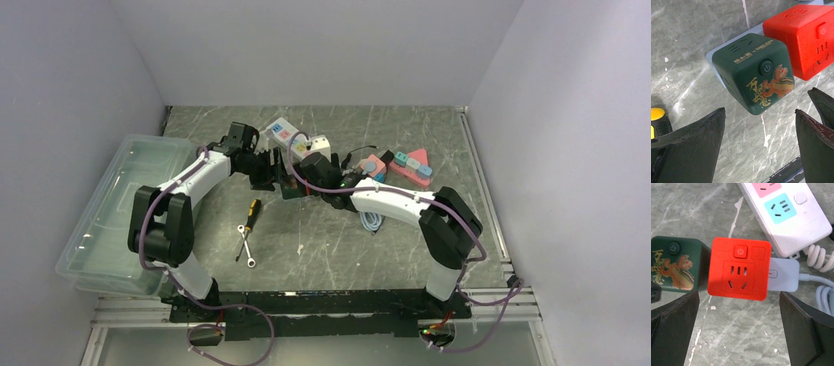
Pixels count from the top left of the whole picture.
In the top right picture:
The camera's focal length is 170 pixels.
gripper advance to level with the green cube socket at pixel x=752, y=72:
0.6 inches
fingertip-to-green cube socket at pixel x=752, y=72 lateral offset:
0.2 inches to the left
